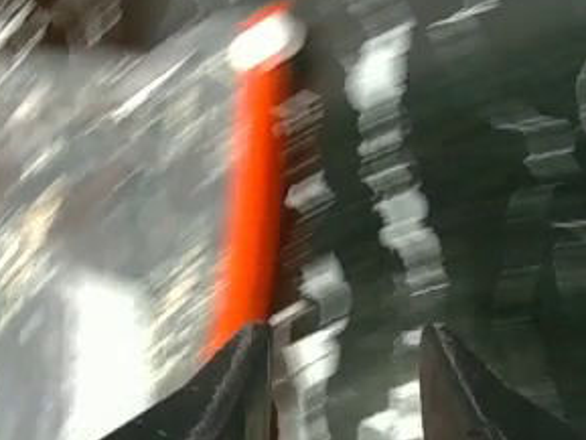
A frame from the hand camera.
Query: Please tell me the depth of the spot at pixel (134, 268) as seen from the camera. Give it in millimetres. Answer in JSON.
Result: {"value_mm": 350}
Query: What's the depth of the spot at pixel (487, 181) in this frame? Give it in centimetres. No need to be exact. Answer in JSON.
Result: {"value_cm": 27}
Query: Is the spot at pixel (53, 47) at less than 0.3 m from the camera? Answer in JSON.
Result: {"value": false}
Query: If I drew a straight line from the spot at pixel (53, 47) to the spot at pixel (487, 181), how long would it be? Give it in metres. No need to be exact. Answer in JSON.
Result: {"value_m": 0.23}
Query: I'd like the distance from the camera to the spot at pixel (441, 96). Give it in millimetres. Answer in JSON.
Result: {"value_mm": 280}
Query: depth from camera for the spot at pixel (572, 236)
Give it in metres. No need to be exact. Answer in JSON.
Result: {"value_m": 0.25}
